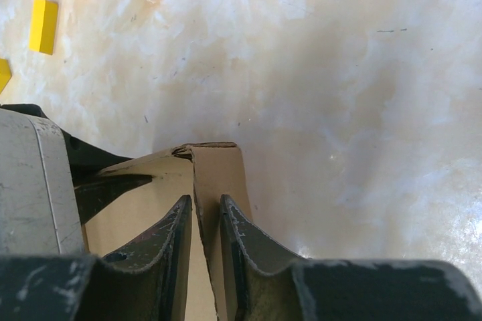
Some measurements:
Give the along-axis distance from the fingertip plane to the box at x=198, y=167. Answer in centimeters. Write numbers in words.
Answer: one centimetre
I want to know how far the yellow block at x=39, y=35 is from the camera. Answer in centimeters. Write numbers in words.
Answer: twenty-nine centimetres
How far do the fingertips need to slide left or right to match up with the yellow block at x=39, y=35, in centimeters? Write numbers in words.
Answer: seventeen centimetres left
